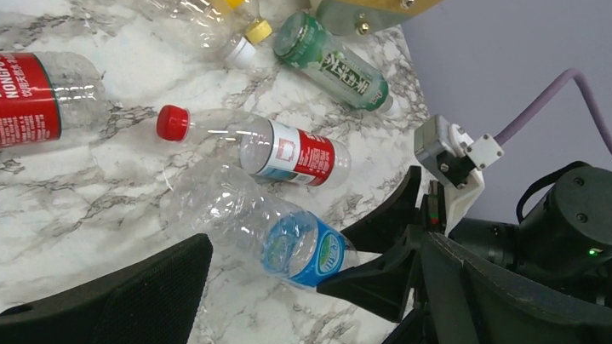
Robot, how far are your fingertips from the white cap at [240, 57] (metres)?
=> 0.314
